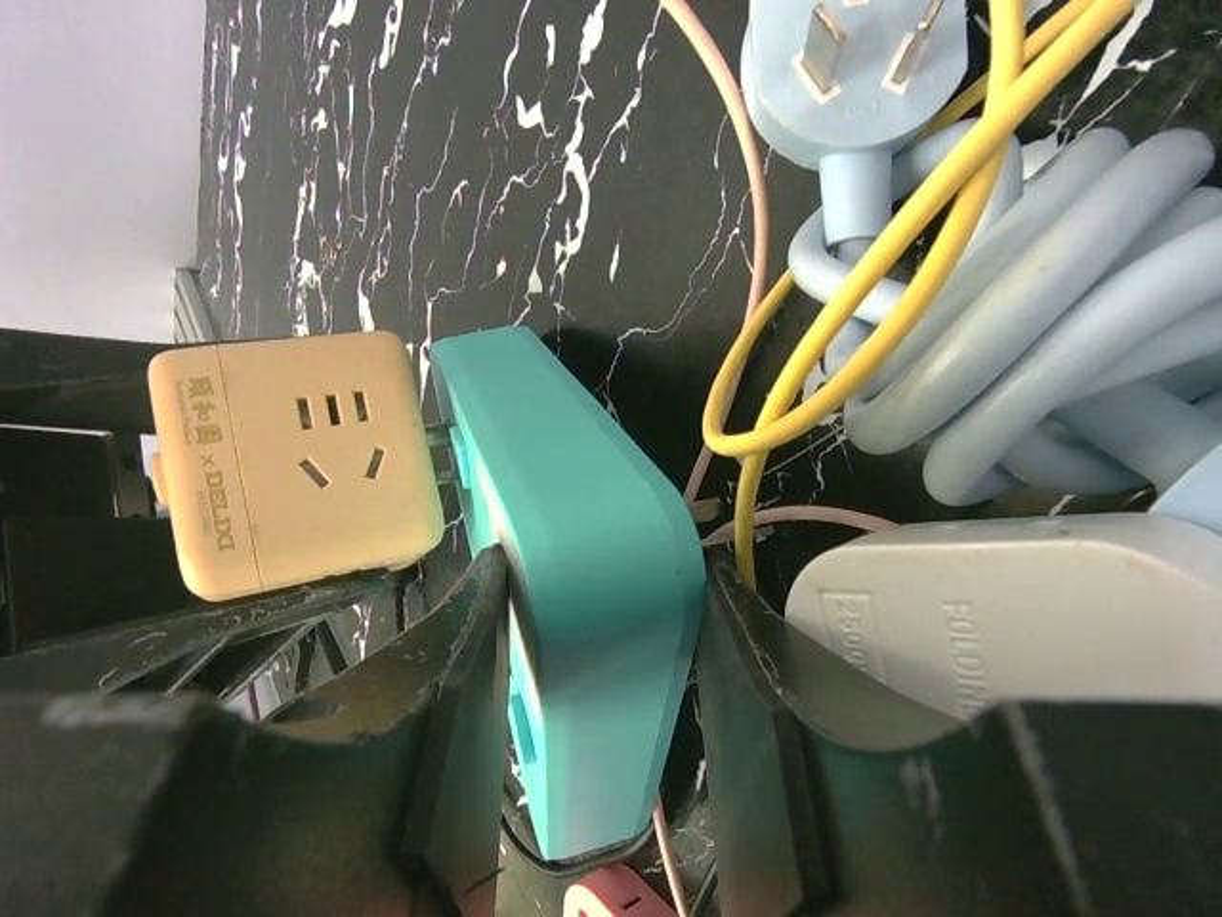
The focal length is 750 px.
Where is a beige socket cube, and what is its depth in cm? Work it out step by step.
Position in the image: (294, 476)
Edge pixels: (154, 482), (425, 434)
Span in pixels = sqrt((425 - 154)**2 + (482 - 434)**2) = 275 px
Real span ~ 5.9 cm
Distance from the camera = focal length * real span / span in pixels = 750 * 5.9 / 275 = 16.1 cm
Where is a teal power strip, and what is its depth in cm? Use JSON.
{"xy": [592, 524], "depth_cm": 12.5}
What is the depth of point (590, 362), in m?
0.217
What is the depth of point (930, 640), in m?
0.090
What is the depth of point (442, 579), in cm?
31.3
